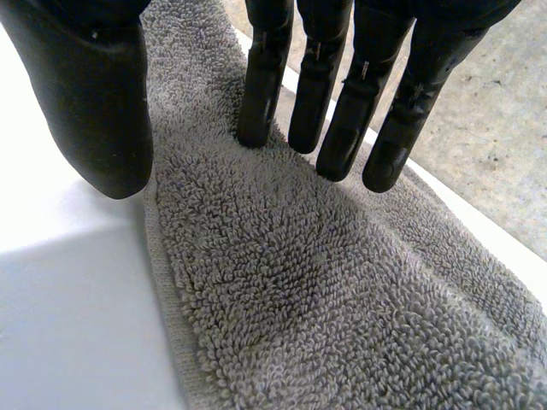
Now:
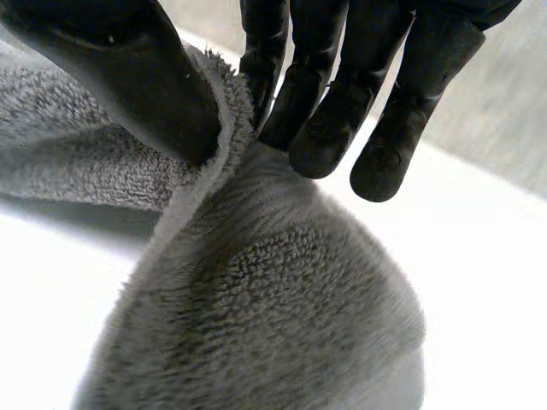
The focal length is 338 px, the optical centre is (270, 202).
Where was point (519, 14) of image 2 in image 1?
out of view
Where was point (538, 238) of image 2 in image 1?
out of view
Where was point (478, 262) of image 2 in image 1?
out of view
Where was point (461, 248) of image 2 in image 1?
out of view
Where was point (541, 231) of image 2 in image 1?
out of view
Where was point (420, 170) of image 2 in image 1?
[545, 294]
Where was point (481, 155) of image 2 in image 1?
out of view
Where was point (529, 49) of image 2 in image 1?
out of view
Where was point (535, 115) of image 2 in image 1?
out of view
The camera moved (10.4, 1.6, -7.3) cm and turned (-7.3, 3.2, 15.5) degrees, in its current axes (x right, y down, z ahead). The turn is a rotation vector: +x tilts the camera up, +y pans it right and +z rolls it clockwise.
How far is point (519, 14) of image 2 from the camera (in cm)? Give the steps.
Match in image 1: out of view, so can't triangulate
Estimated depth ≈ 49.0 cm
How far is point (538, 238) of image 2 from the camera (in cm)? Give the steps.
Match in image 1: out of view, so can't triangulate
Estimated depth ≈ 46.8 cm
